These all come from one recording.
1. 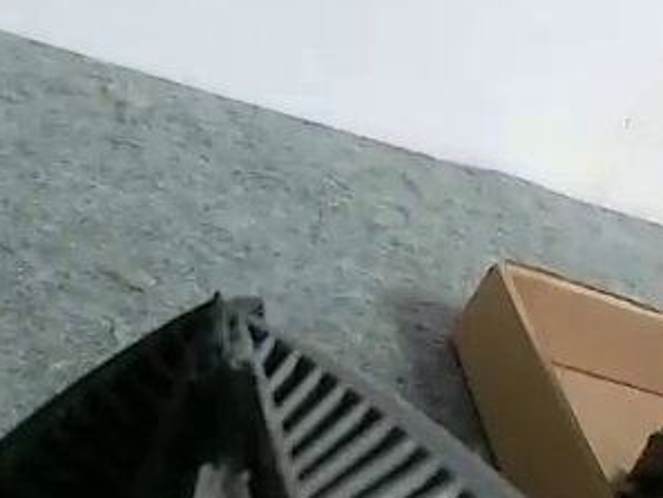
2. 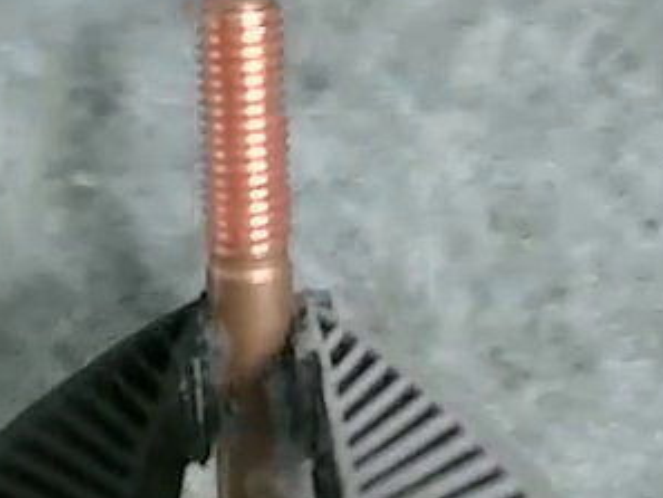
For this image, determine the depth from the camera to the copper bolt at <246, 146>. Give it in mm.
117
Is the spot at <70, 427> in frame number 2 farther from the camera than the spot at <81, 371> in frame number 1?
No
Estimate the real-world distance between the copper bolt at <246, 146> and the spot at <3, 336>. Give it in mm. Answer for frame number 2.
81
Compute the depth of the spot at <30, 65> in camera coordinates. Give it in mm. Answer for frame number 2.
155
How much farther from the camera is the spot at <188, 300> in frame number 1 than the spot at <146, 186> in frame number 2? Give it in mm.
195
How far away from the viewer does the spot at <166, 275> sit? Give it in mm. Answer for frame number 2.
172
